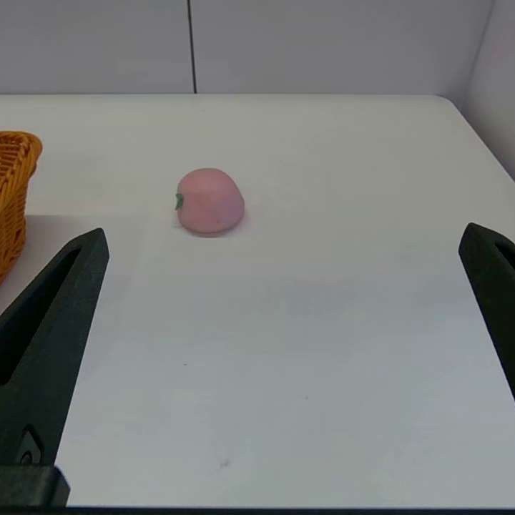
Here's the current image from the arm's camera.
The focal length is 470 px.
- width (the peach): 6 centimetres.
